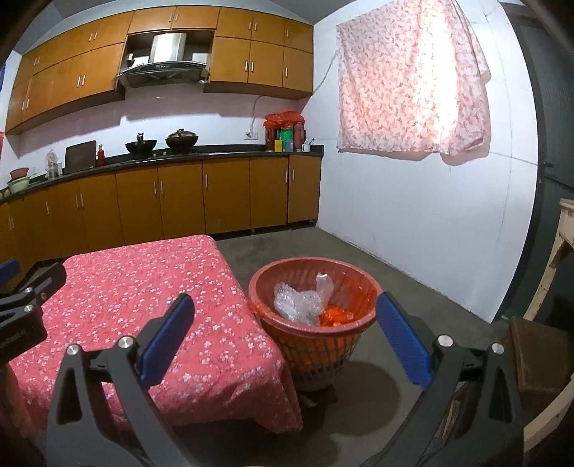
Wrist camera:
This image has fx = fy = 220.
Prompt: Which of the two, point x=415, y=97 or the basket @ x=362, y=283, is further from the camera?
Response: point x=415, y=97

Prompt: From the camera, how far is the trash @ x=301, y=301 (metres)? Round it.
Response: 0.44

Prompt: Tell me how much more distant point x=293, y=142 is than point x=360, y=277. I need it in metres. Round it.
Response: 1.71

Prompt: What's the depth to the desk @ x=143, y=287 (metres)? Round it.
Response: 0.39

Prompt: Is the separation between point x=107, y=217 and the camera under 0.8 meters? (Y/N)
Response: N

